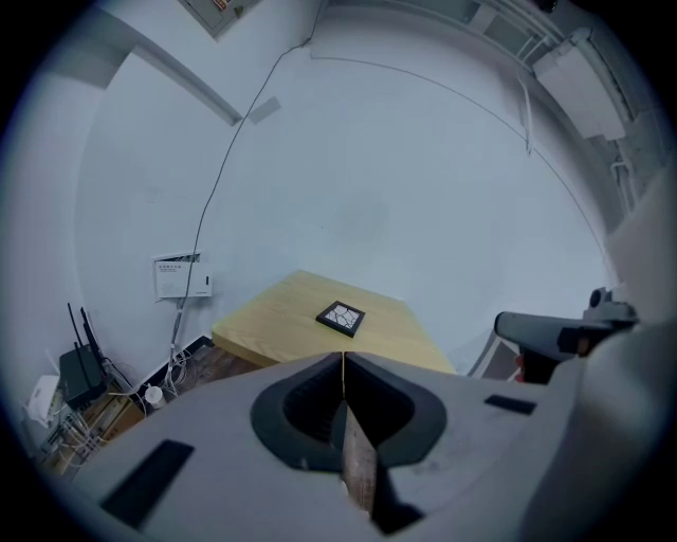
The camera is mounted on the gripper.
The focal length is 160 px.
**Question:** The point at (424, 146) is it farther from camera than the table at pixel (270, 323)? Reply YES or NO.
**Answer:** YES

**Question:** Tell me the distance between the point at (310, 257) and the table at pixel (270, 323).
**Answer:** 50.1 cm

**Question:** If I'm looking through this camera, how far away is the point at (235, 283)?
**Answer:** 86.8 cm

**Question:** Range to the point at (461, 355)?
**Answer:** 87.3 cm

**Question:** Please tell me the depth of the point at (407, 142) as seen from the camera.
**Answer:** 65.2 cm

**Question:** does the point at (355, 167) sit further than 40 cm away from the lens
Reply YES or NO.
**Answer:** YES

